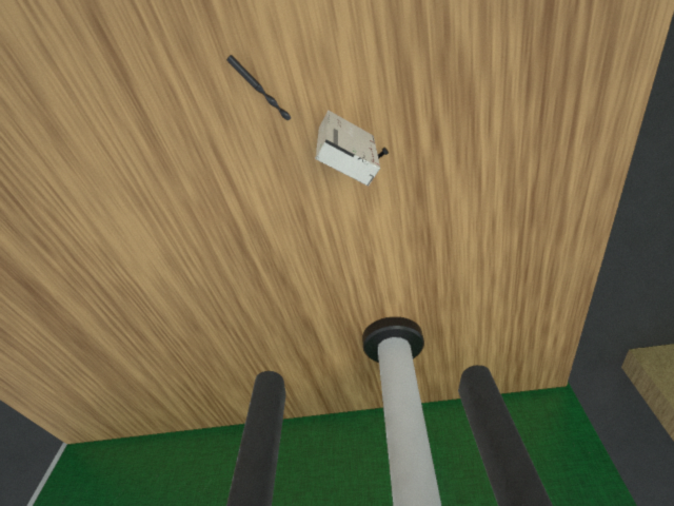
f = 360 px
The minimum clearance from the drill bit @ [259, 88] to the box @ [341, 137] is 2.8 cm.
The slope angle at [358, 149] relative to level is 90 degrees.
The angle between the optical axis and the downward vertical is 38 degrees.
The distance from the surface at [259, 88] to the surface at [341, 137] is 9.2 cm.
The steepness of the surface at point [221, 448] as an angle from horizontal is 90 degrees.
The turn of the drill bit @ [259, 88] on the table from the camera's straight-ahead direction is 43 degrees.
